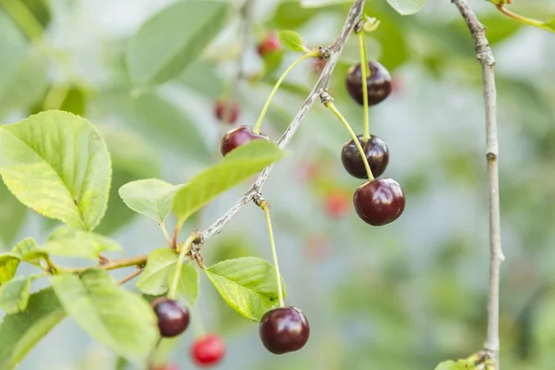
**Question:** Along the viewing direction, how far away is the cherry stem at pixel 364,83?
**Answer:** approximately 452 mm

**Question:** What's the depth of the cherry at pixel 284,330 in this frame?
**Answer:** approximately 385 mm

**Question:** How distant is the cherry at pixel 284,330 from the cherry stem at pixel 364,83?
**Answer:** approximately 117 mm

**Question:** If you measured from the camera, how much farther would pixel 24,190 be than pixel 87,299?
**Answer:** approximately 54 mm

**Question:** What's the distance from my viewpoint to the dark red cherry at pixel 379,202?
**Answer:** approximately 414 mm

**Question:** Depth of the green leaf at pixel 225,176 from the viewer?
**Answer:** approximately 346 mm

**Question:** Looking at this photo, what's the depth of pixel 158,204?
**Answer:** approximately 393 mm

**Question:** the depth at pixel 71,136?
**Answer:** approximately 396 mm

